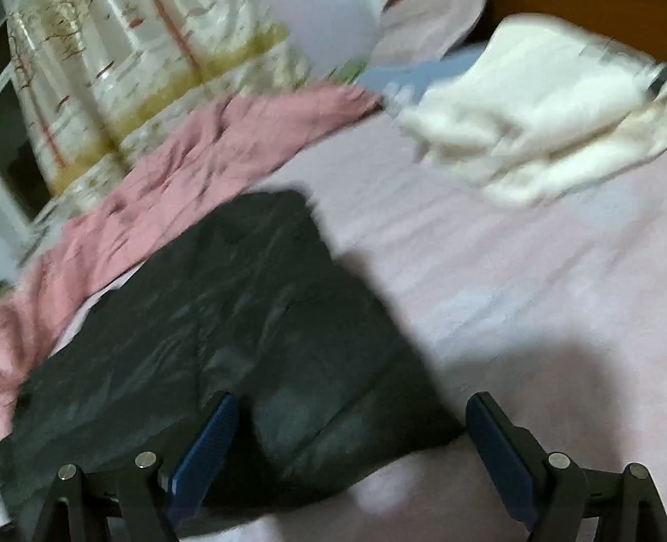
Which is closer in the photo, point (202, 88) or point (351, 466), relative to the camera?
point (351, 466)

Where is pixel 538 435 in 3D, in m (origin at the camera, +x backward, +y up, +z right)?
(-0.085, -0.058, 0.075)

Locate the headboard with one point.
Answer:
(609, 2)

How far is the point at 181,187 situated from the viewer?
0.578 meters

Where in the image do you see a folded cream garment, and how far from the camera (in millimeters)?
[548, 111], 162 millimeters

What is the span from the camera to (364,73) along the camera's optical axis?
29.77 inches

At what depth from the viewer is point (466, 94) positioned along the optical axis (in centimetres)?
23.8

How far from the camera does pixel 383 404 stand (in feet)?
0.325

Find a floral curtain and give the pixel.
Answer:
[148, 54]

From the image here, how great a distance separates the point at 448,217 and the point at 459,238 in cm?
3.3

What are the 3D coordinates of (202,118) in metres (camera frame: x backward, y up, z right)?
(-0.745, 0.428, -0.361)

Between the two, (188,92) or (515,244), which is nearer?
(515,244)

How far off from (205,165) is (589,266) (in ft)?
2.199

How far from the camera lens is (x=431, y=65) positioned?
20.14 inches

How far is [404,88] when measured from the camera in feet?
1.797

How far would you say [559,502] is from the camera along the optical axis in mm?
41

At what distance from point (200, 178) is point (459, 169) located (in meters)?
0.509

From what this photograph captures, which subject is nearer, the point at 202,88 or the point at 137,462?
the point at 137,462

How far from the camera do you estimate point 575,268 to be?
136 millimetres

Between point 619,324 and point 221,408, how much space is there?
17.0cm
